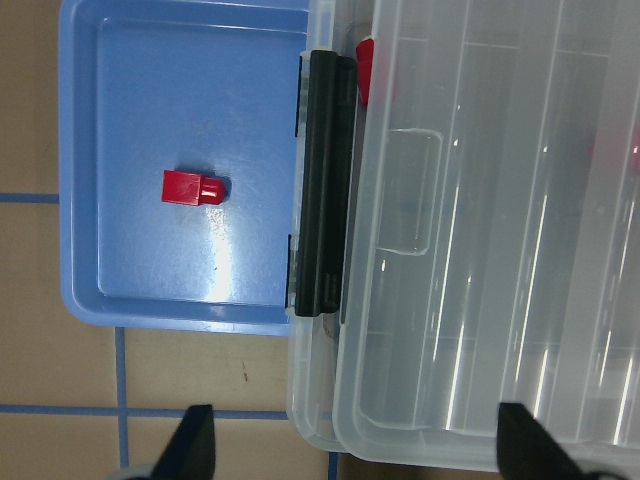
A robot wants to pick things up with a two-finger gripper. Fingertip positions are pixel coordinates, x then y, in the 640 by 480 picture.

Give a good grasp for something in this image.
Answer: [[195, 214], [199, 162]]

